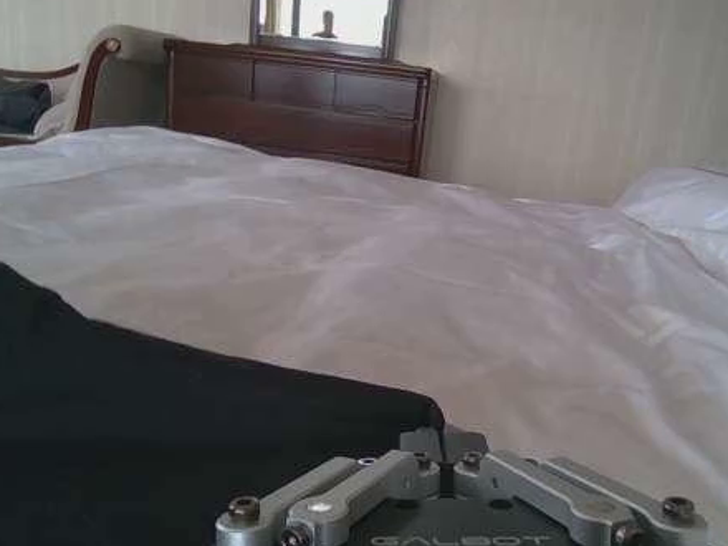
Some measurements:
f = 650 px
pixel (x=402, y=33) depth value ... 311 cm.
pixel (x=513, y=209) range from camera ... 113 cm.
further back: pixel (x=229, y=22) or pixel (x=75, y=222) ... Pixel (x=229, y=22).
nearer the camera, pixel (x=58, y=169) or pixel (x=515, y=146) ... Pixel (x=58, y=169).
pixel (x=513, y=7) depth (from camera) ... 299 cm.
